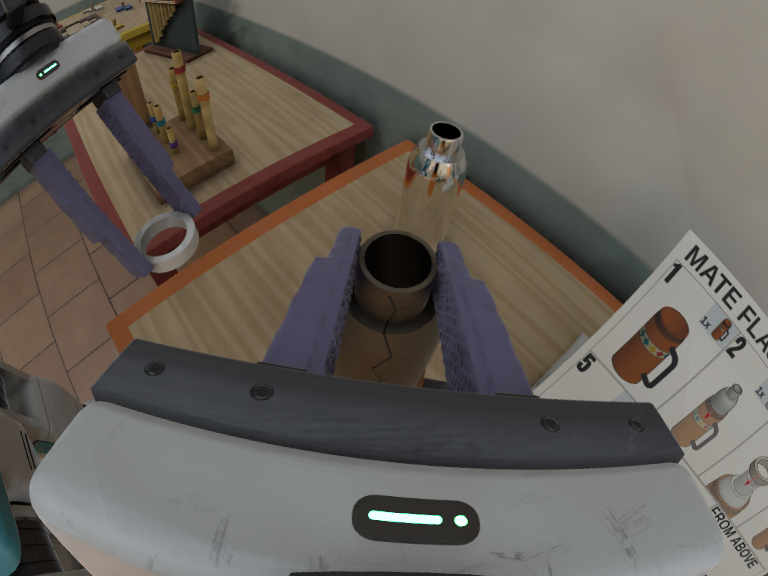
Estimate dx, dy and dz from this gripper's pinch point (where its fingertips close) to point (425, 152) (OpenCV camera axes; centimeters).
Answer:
(4.0, -13.5, 21.4)

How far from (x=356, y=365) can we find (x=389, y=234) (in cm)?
7.5

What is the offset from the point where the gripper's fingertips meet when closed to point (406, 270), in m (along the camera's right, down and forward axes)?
(0.006, 0.007, 0.012)

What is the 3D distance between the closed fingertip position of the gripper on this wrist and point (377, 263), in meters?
0.013

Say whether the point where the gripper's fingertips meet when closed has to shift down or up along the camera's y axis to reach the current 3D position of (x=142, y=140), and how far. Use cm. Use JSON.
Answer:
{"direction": "up", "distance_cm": 9.2}

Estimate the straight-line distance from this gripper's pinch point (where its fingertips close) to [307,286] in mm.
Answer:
81

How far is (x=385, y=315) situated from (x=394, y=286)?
0.045 m

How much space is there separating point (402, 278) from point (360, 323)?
45 millimetres

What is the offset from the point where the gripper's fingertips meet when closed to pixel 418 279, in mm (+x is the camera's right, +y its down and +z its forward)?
(12, 13, 7)

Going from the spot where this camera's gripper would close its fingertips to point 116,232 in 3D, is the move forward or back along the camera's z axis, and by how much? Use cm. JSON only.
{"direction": "forward", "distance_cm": 2.2}

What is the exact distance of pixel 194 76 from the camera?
85.7 centimetres

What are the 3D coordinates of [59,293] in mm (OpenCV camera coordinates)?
(-1385, 23, 1279)

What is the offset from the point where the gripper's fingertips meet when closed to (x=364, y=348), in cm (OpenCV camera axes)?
(-1.7, 4.9, -0.6)

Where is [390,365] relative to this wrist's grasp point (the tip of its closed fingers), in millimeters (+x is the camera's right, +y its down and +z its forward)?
(-3, 59, 1)

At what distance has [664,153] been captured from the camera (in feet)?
1.325

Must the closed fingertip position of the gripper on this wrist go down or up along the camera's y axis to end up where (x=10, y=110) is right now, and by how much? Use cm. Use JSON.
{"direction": "up", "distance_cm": 9.1}

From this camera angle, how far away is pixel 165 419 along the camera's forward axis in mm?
61

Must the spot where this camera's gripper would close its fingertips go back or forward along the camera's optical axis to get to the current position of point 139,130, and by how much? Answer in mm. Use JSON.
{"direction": "forward", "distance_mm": 28}

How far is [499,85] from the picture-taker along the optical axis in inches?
21.08

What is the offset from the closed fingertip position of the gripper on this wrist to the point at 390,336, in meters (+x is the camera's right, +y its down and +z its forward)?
(-0.004, 0.041, -0.012)
